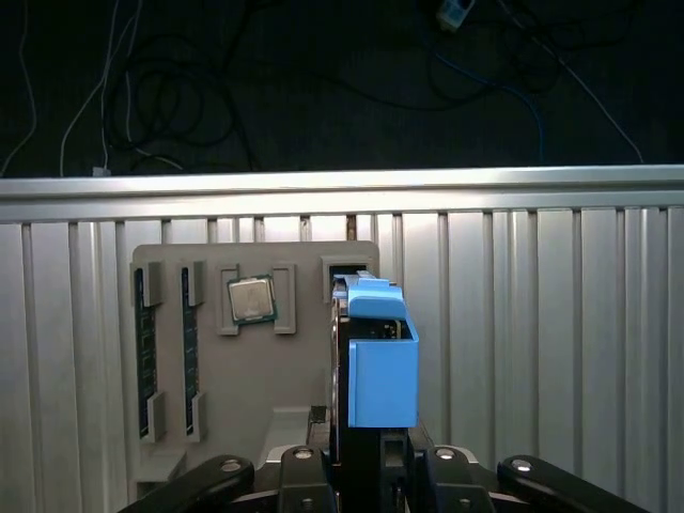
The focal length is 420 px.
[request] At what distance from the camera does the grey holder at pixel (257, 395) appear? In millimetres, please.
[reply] The z-distance from the camera to the grey holder at pixel (257, 395) is 359 millimetres.
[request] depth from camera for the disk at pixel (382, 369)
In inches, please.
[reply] Measured from the camera, the disk at pixel (382, 369) is 4.4 inches away.
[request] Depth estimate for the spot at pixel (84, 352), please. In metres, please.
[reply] Relative to the camera, the spot at pixel (84, 352) sits at a depth of 0.362 metres.
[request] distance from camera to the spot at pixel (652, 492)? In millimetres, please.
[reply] The distance between the lens and the spot at pixel (652, 492) is 379 millimetres.
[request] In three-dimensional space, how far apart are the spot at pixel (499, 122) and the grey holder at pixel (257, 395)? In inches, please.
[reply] The spot at pixel (499, 122) and the grey holder at pixel (257, 395) sit about 44.2 inches from each other.
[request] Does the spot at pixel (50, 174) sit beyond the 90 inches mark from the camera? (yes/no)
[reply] no
